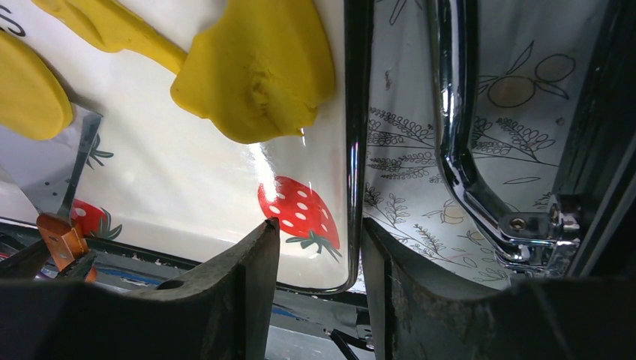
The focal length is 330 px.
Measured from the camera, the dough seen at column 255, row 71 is 9 cm away.
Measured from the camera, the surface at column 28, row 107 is 14 cm away.
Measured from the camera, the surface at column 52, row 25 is 11 cm away.
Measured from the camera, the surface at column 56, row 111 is 14 cm away.
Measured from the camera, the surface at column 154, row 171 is 17 cm away.
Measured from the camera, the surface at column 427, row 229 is 15 cm away.
